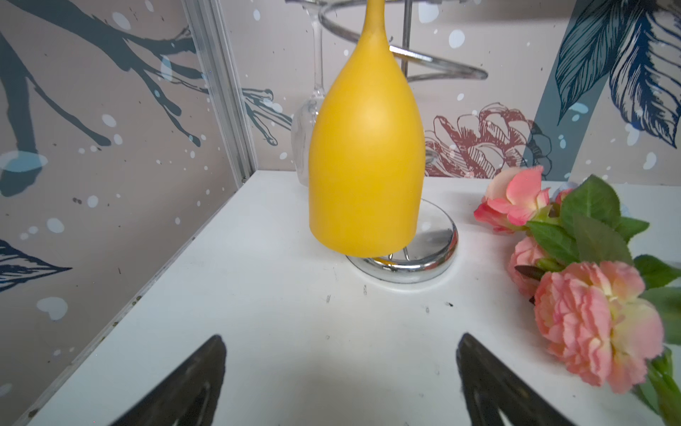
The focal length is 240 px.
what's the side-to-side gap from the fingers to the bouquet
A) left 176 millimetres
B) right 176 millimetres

B

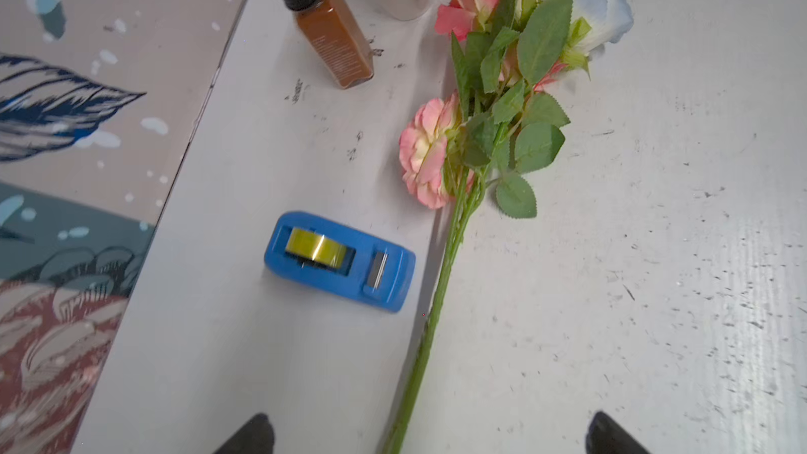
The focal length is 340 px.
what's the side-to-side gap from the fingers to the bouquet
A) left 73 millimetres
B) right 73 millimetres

B

